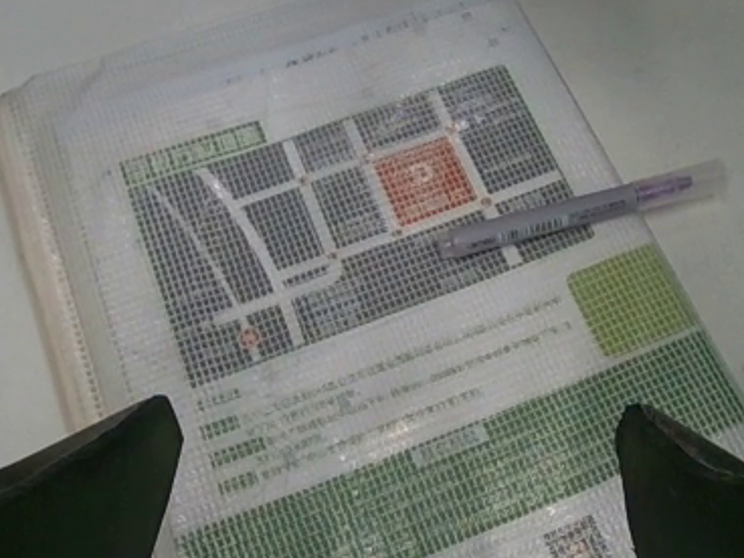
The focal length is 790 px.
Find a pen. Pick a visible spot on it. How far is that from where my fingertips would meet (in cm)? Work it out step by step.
Where the fingertips would meet: pixel (395, 423), depth ≈ 14.9 cm
Pen: pixel (700, 180), depth ≈ 32.4 cm
Ahead = object depth - fingertip depth = 32.4 - 14.9 = 17.5 cm
Right of the fingertips ≈ 11.8 cm
Down from the fingertips ≈ -8.0 cm
Straight-line distance = √(ahead² + right² + down²) = √(17.5² + 11.8² + (-8.0)²) = 22.6 cm
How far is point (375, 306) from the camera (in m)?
0.309
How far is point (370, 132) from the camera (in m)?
0.336
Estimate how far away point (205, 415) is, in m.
0.293
